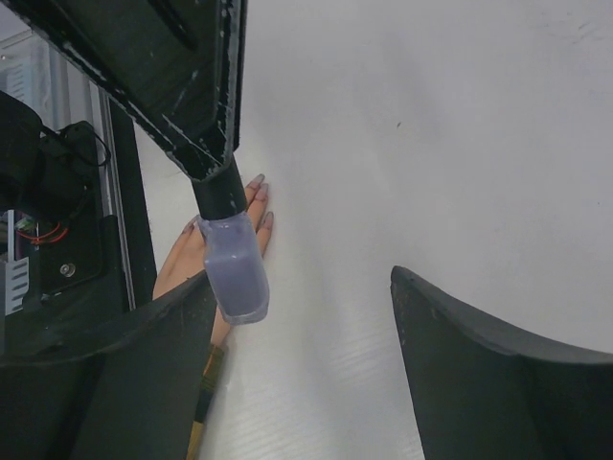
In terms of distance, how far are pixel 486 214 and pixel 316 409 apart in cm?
21.6

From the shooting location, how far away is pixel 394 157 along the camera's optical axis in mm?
356

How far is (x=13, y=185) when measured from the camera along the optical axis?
30.8 cm

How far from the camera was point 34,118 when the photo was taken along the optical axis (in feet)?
1.052

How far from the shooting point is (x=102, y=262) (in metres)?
0.370

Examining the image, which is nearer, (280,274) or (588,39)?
(280,274)

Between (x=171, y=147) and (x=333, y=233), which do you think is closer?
(x=171, y=147)

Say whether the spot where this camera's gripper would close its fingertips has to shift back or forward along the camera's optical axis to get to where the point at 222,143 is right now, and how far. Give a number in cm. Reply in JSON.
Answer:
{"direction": "back", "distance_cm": 4.8}

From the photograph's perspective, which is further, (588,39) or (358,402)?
(588,39)

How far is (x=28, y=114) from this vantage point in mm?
315

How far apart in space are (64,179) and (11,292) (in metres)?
0.132

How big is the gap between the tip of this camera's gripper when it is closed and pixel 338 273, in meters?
0.182

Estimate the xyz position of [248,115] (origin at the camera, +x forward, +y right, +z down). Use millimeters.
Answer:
(406, -64, -130)

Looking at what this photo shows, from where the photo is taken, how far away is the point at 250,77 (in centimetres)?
42.5

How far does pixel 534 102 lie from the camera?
34.8 cm

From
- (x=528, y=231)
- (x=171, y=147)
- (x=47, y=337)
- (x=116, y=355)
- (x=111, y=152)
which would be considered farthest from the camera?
(x=111, y=152)

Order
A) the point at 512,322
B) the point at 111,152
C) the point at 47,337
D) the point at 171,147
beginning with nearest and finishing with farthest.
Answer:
the point at 171,147, the point at 512,322, the point at 47,337, the point at 111,152

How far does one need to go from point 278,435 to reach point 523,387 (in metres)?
0.271

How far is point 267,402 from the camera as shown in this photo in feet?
0.992

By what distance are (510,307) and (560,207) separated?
0.098 m

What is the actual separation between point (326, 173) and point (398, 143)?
7.6 centimetres

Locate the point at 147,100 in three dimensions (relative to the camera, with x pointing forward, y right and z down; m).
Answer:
(0.086, -0.037, -0.031)

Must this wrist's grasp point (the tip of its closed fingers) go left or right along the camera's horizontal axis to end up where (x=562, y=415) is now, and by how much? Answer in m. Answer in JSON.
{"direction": "right", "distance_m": 0.041}

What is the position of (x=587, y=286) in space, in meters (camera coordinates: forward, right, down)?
(0.288, 0.218, 0.040)

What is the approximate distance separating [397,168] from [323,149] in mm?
76

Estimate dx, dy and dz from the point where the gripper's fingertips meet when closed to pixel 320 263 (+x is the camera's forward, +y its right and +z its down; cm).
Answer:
(18.5, 1.3, 0.8)

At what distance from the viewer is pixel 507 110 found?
35.1 centimetres
